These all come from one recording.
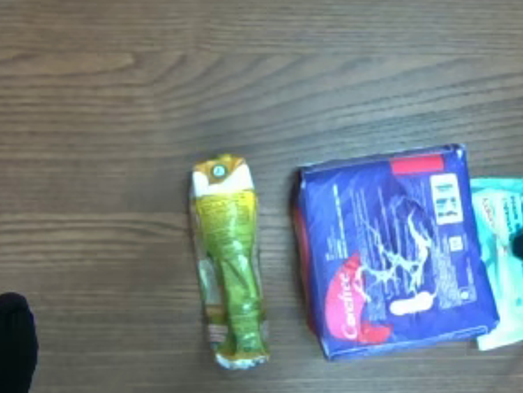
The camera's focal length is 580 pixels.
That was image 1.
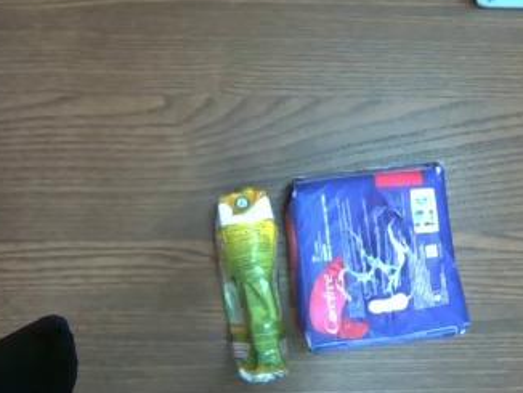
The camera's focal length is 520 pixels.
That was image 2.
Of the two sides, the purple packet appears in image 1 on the right.
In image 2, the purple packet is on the right.
